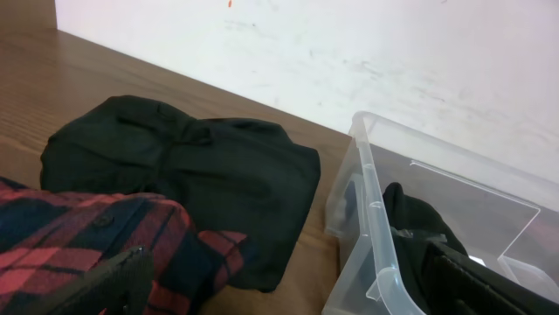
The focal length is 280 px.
how far do I still have to push forward to be even with the container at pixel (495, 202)
Give it in cm. Reply in plain English.
25.3 centimeters or so.
Which way, and how far, should the hand shift sideways to be centered on the container in cm? Reply in plain English.
From here, 29.8 centimeters to the right.
How much approach distance remains between the fingertips and the red plaid shirt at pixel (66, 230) in cm? Reply in plain English.
Roughly 6.3 centimeters.
Which way, and how far, should the hand shift sideways to be centered on the red plaid shirt in cm? Reply in plain English.
Just about 13.0 centimeters to the left.
